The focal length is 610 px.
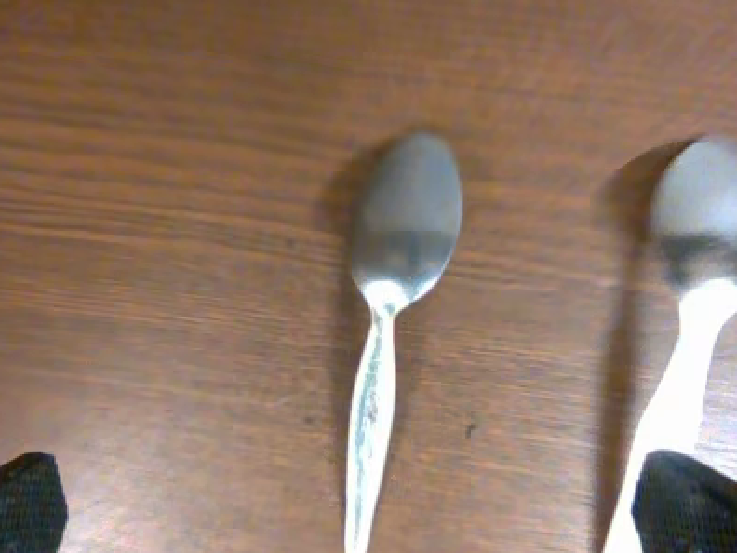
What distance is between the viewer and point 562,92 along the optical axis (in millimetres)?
152

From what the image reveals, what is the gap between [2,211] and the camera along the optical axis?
6.81 inches

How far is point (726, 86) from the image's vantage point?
149 millimetres

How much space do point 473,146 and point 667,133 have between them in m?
0.048

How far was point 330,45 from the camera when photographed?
0.154 metres

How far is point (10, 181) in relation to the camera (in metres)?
0.171

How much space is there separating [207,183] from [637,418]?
0.138 m

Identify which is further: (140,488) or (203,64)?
(140,488)

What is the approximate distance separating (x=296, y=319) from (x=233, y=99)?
0.063 m

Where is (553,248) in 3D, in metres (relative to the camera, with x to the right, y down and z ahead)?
(0.049, -0.008, 0.162)

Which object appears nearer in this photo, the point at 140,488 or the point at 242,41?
the point at 242,41

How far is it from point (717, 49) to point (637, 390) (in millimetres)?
91

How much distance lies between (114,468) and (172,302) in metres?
0.062

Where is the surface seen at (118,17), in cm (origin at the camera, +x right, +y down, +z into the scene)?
(-6.6, -6.9, 15.7)

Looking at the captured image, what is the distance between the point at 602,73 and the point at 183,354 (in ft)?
0.454

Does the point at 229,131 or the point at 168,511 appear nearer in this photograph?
the point at 229,131

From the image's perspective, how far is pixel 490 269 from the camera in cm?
16.5

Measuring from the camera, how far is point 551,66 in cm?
15.1

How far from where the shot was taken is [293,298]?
172mm

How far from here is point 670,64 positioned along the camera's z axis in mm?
149

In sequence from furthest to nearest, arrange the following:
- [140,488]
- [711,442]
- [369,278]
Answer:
[140,488], [711,442], [369,278]

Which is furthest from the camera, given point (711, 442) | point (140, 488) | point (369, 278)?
point (140, 488)

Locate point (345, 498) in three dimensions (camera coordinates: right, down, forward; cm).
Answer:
(-0.7, 6.9, 18.8)
